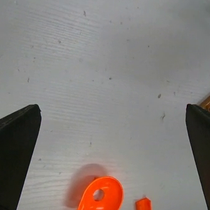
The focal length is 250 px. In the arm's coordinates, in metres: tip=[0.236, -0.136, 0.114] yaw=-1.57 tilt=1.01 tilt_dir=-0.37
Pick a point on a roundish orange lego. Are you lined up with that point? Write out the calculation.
Roundish orange lego: pixel (101, 200)
Spot straight below the gripper: (61, 101)
Gap right in the image ≈ 0.039 m
Gap up in the image ≈ -0.104 m
Image right, in the arm's axes = (cos(yaw), sin(yaw)) = (cos(-1.57), sin(-1.57)) = (0.001, -1.000)
Image up, in the arm's axes = (-sin(yaw), cos(yaw)) = (1.000, 0.001)
Move = gap right × image right + gap up × image up = 0.039 × (0.001, -1.000) + (-0.104) × (1.000, 0.001) = (-0.104, -0.039) m
New position = tip + move = (0.236, -0.136) + (-0.104, -0.039) = (0.132, -0.175) m
Distance to move = √((-0.104)² + (-0.039)²) = 0.111 m
Lined up (within 0.02 m)? 0.111 ≥ 0.02, so no
